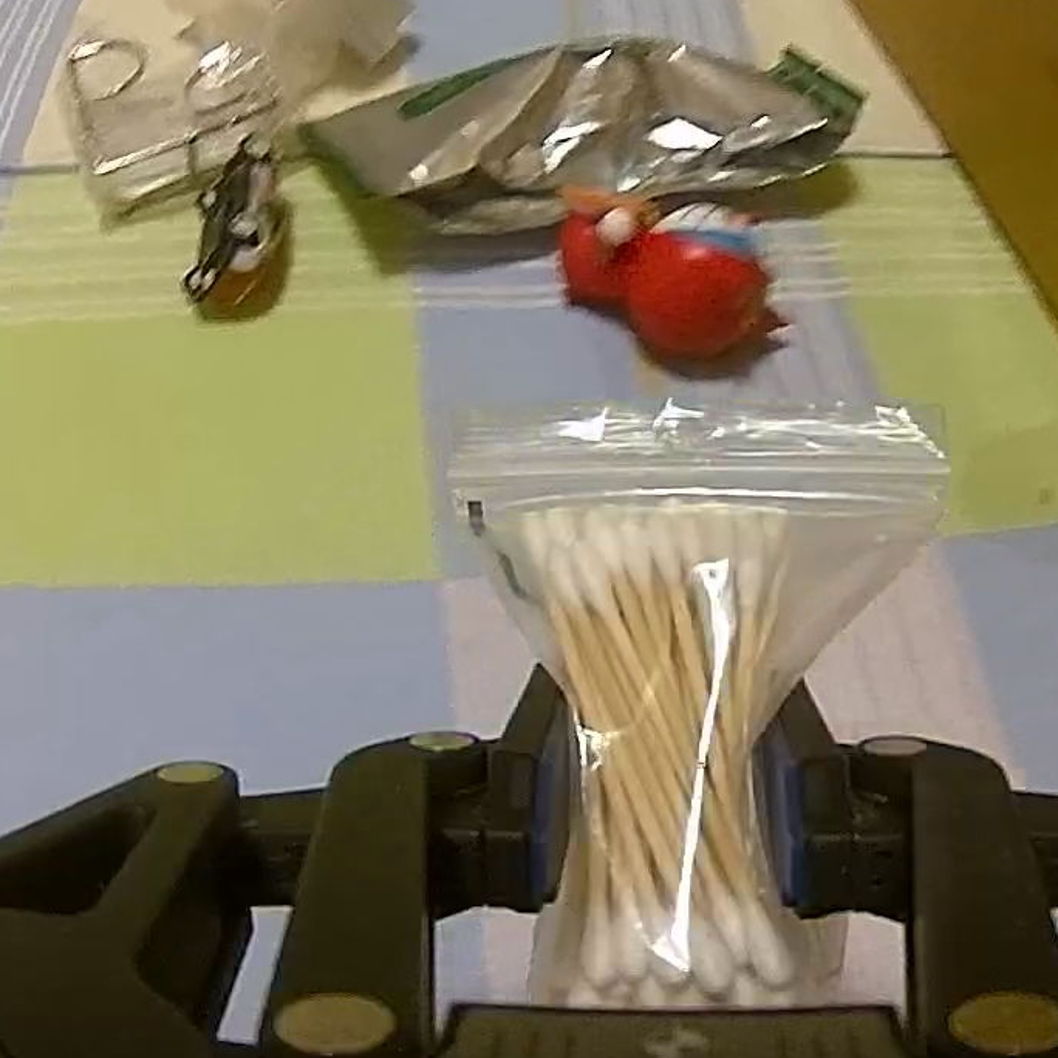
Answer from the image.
Lengthwise, the red toy comes in at around 6.4 centimetres.
The red toy is roughly 4.5 centimetres across.
